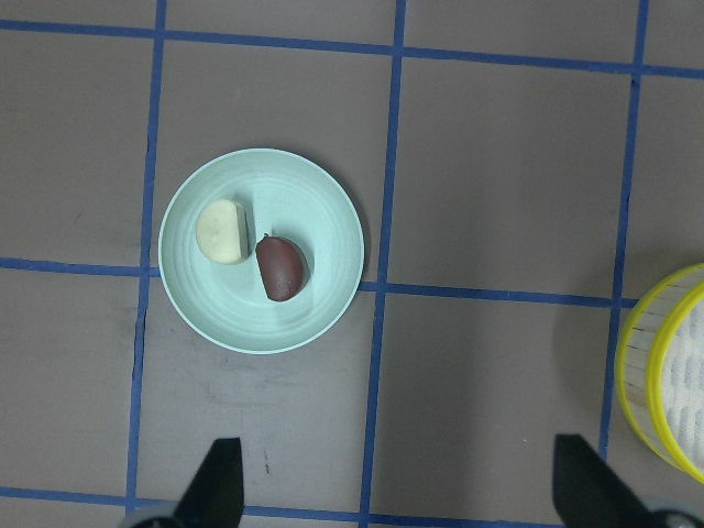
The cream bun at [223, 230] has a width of 5 centimetres.
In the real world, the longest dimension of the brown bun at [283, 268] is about 6 centimetres.
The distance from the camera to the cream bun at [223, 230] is 48 centimetres.
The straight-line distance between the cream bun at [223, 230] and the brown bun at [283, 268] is 7 centimetres.
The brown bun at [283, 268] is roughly 4 centimetres across.
